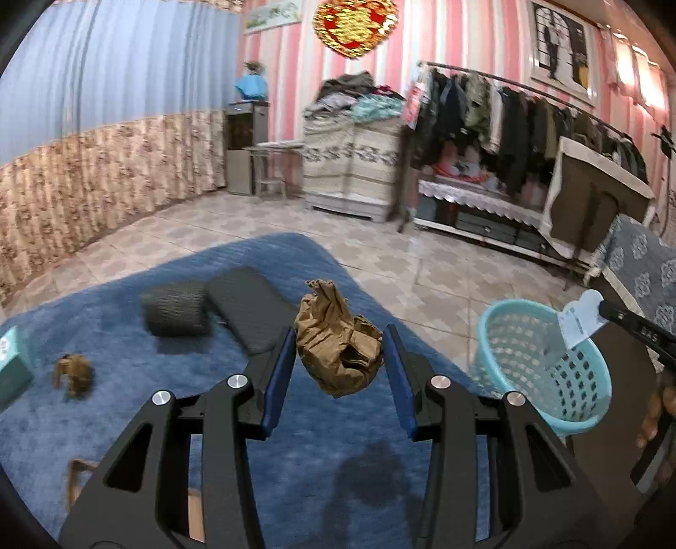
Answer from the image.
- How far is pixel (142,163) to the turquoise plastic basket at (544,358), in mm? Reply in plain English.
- distance from pixel (142,163) to the turquoise plastic basket at (544,358) is roughly 2870 mm
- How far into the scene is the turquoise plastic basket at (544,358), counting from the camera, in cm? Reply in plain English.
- The camera sees the turquoise plastic basket at (544,358) at a depth of 34.7 cm.
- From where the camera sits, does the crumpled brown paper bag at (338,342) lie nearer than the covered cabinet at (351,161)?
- yes
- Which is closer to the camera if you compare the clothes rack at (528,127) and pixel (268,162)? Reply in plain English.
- Between the clothes rack at (528,127) and pixel (268,162), the one more in the foreground is the clothes rack at (528,127).
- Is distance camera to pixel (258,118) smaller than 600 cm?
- yes
